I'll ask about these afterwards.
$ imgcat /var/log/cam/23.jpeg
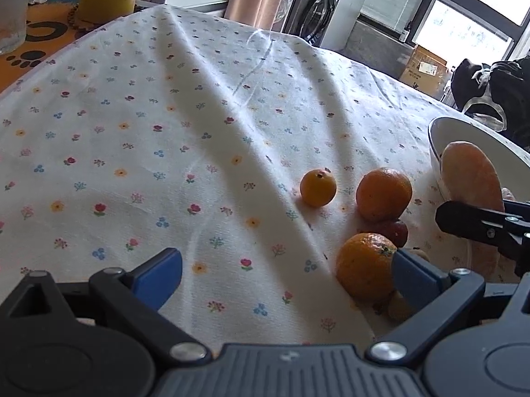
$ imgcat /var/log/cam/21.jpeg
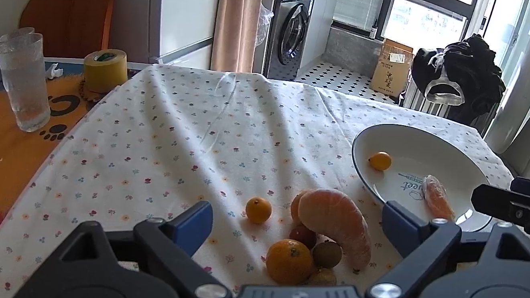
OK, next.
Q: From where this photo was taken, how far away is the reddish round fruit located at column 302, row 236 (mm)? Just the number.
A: 252
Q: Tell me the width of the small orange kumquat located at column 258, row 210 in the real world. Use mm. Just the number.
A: 25
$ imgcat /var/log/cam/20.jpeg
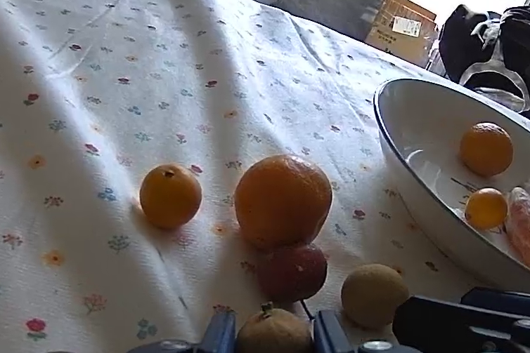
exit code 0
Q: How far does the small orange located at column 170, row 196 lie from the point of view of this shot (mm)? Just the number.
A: 200
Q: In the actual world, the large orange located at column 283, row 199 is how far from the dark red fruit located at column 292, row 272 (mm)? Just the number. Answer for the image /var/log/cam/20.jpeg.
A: 29
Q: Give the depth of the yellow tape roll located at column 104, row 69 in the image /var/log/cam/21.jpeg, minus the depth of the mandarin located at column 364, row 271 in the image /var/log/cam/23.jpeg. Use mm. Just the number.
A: 218
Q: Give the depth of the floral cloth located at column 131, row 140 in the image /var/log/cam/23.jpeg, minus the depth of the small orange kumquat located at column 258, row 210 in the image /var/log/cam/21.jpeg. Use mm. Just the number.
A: -54
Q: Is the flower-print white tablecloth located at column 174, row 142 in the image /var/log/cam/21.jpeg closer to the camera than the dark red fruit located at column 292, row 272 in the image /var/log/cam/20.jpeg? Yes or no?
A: No
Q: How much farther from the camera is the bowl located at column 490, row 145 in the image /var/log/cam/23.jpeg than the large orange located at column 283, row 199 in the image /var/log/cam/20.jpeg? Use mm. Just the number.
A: 171
